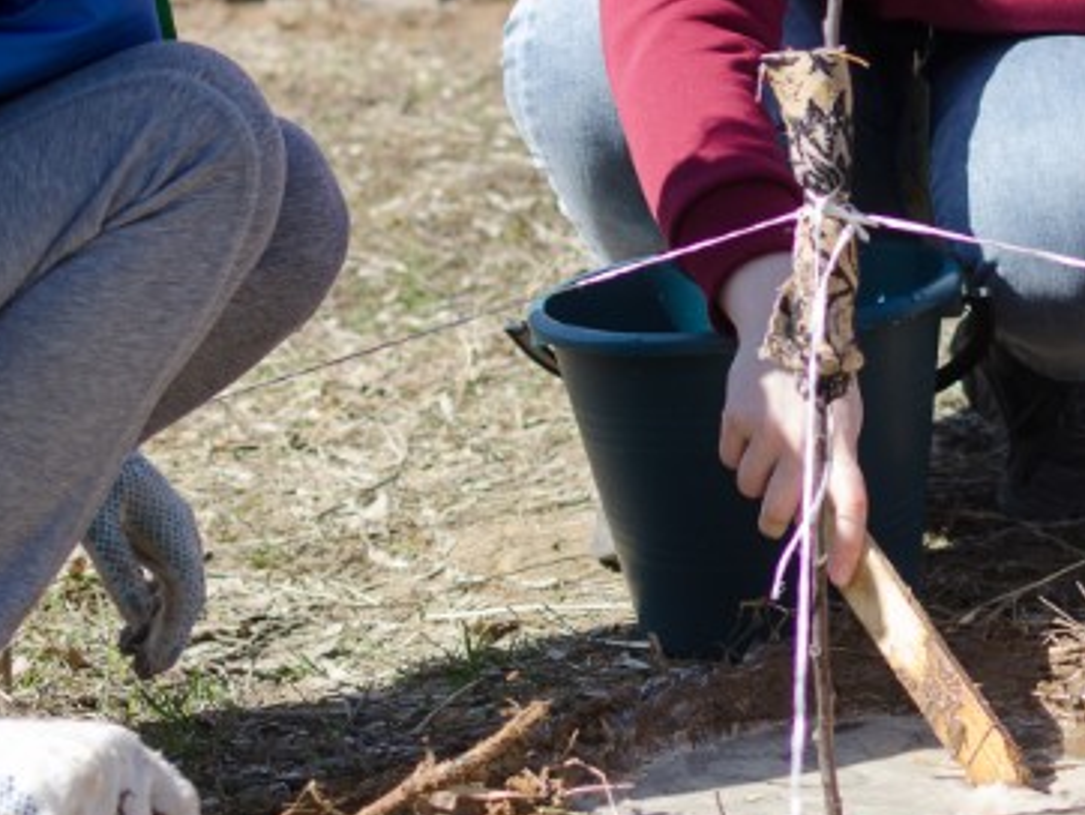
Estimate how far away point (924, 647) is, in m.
2.27
